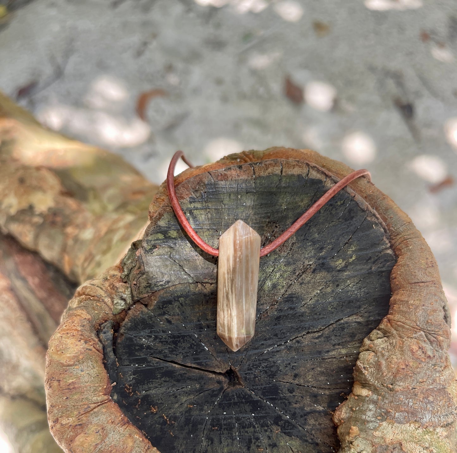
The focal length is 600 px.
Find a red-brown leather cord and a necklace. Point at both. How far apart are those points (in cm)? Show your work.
Red-brown leather cord: at (274, 243), depth ≈ 18.9 cm
Necklace: at (242, 260), depth ≈ 18.6 cm
Gap in the image plane ≈ 1.1 cm
Depth gap = 18.9 − 18.6 = 0.3 cm
Total distance = √(gap in the image plane² + depth gap²) = √(1.1² + 0.3²) = 1.1 cm
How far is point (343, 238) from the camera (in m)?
0.191
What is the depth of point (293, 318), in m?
0.191
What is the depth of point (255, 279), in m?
0.191
